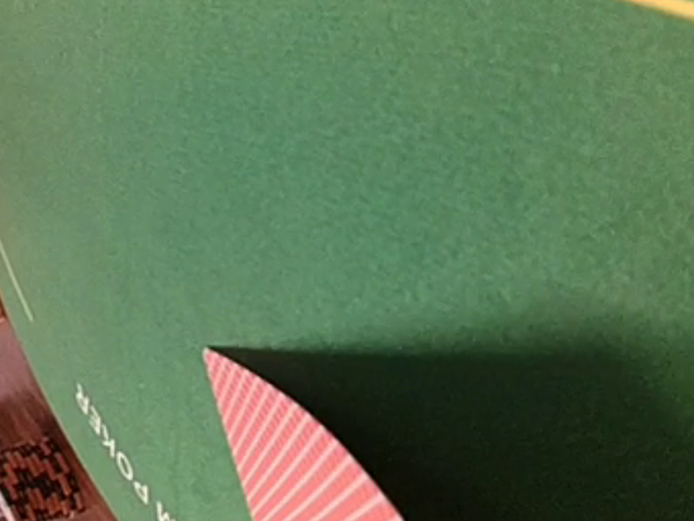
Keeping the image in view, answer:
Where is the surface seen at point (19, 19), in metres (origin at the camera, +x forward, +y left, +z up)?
(0.171, 0.091, 0.068)

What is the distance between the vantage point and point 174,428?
166 mm

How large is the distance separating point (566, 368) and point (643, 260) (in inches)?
0.68

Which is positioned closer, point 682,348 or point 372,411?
point 682,348

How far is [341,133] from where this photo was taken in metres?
0.092

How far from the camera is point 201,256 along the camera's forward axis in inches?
5.09

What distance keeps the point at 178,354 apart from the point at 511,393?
8.9 centimetres

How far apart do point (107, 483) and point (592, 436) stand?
0.203m

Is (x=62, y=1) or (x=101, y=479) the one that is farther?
(x=101, y=479)

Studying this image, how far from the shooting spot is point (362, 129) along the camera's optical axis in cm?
8.9

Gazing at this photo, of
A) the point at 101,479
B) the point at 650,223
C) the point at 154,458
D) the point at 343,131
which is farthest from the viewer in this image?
the point at 101,479

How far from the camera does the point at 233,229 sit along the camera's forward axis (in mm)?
119

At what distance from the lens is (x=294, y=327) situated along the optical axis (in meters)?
0.114

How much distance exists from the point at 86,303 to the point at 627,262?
0.517 ft

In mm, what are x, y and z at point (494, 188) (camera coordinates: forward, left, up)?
(77, -17, 8)

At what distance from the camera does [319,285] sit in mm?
106

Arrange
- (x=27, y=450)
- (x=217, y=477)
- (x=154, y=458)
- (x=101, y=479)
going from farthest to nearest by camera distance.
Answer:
(x=27, y=450), (x=101, y=479), (x=154, y=458), (x=217, y=477)

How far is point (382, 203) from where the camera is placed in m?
0.090

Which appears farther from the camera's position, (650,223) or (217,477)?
(217,477)

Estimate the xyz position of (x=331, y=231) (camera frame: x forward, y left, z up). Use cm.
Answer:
(10.0, 0.2, 0.4)

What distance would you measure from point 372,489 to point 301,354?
3.5cm

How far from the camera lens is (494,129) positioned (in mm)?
74
